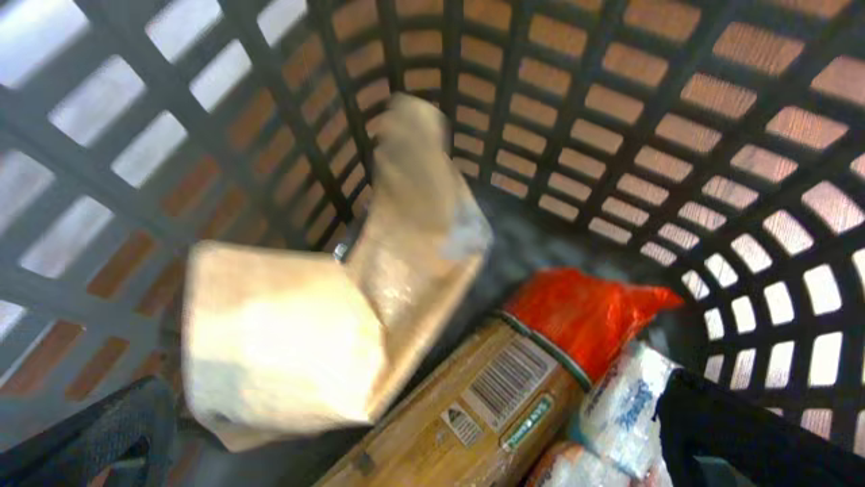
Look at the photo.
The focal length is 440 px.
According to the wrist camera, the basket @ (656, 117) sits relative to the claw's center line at 4 centimeters up.
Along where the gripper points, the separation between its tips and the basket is 13 centimeters.
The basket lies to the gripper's right.
